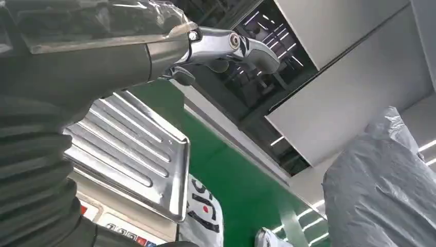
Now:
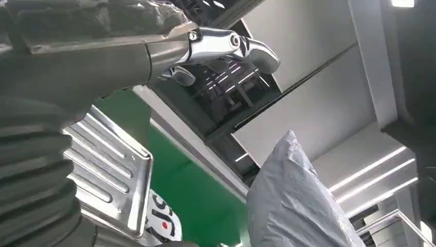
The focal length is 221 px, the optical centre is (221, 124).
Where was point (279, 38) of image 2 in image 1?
[314, 11]
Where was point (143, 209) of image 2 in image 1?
[183, 193]
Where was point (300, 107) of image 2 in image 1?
[339, 84]
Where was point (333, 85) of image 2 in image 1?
[378, 57]
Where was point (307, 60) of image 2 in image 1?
[346, 32]
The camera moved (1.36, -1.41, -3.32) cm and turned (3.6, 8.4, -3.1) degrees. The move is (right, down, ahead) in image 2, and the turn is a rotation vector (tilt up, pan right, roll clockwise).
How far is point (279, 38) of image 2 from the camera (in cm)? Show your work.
In image 1: (314, 11)
Lens distortion: small
Corrected for the turn = (314, 11) rotated by (-3.6, -8.4, 3.1) degrees = (281, 37)
Disparity in x = 281 − 279 = 2 px, too small to triangulate
Depth ≈ 258.5 cm
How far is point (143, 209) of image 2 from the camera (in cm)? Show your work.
In image 1: (183, 193)
Lens distortion: small
Corrected for the turn = (183, 193) rotated by (-3.6, -8.4, 3.1) degrees = (143, 208)
Disparity in y = 208 − 209 = -1 px, too small to triangulate
Depth ≈ 43.4 cm
